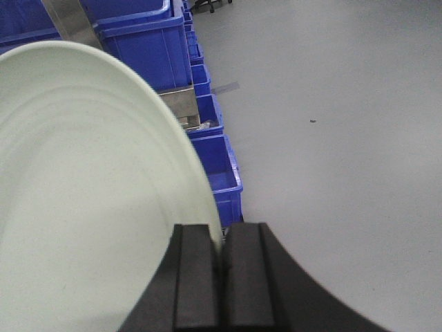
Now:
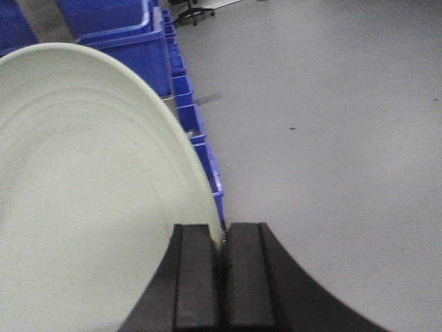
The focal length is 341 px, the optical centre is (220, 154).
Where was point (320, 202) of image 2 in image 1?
[340, 198]
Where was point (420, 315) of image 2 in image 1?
out of view
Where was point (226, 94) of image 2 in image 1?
[244, 84]
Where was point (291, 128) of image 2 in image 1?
[311, 120]
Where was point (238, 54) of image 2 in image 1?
[257, 42]
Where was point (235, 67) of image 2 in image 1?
[253, 56]
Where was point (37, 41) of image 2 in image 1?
[54, 26]
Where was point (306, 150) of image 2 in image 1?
[327, 144]
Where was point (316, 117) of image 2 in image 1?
[338, 110]
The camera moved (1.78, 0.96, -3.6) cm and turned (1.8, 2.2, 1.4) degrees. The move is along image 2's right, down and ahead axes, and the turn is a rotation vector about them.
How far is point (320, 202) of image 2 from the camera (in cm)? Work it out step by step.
Match in image 1: (340, 198)
Lens distortion: small
Corrected for the turn = (340, 198) rotated by (-1.8, -2.2, -1.4) degrees = (327, 206)
Disparity in x = 327 - 320 = 7 px, too small to triangulate
Depth ≈ 137.4 cm
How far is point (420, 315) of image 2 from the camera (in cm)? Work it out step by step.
Match in image 1: out of view, so can't triangulate
Depth ≈ 99.3 cm
